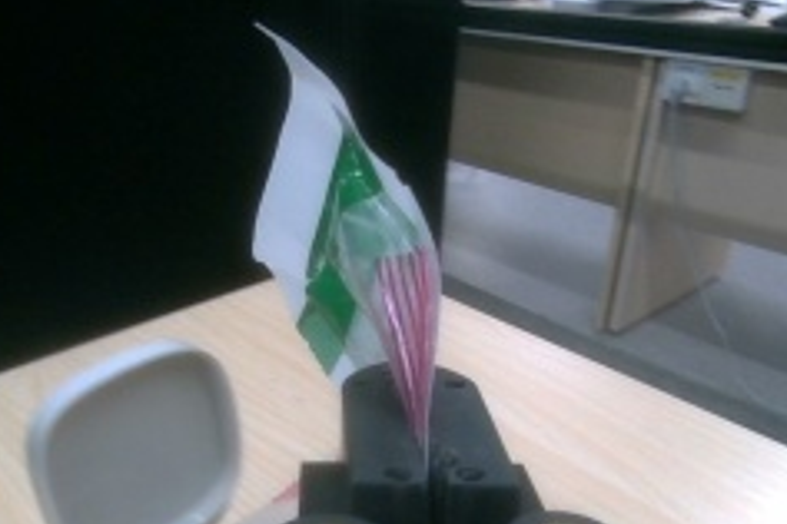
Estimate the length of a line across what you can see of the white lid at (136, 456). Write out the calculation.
Real size ≈ 7.5 cm
Opposite edges: (42, 503), (235, 407)
Size in the image = √((235 − 42)² + (503 − 407)²) = 216 px
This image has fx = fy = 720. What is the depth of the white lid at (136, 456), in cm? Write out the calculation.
Distance from the camera = focal length × real size / size in the image = 720 × 7.5 / 216 = 25.0 cm
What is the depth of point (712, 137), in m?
1.594
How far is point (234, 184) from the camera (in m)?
1.082
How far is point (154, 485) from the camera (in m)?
0.259
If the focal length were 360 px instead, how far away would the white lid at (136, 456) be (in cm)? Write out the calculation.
Distance from the camera = focal length × real size / size in the image = 360 × 7.5 / 216 = 12.5 cm
